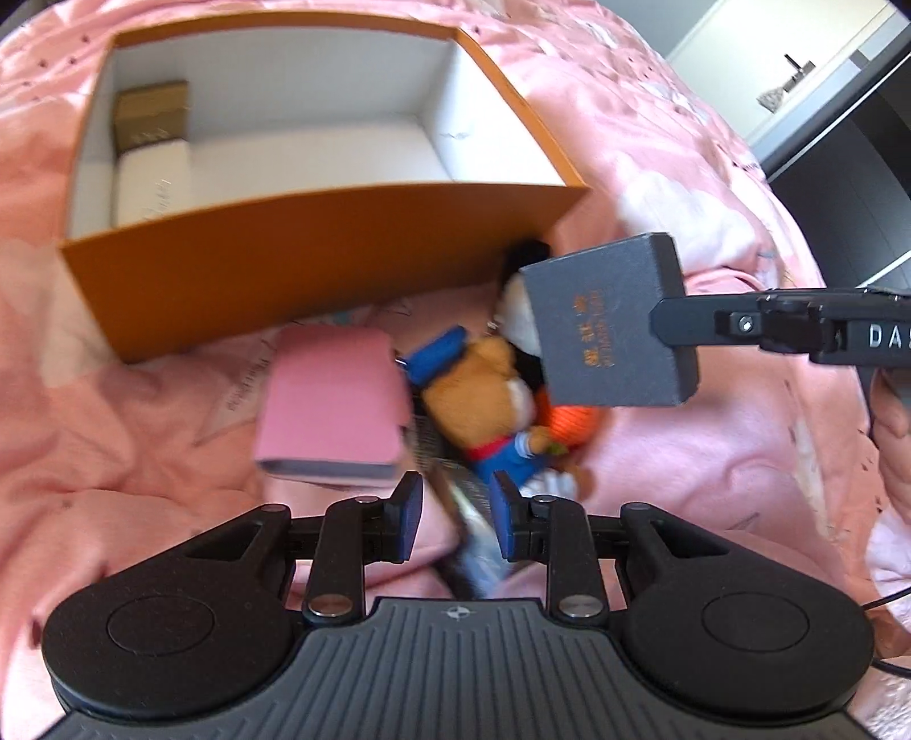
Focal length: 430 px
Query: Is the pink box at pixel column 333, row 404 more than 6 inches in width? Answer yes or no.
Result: No
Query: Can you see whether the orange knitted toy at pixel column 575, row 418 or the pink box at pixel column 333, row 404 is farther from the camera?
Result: orange knitted toy
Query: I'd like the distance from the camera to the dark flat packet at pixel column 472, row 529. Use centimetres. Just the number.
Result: 20.6
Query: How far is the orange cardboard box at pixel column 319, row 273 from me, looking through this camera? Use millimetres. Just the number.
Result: 214
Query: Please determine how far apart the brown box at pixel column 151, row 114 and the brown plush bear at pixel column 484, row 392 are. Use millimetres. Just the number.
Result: 300
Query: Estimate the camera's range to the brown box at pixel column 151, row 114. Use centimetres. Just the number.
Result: 19.4
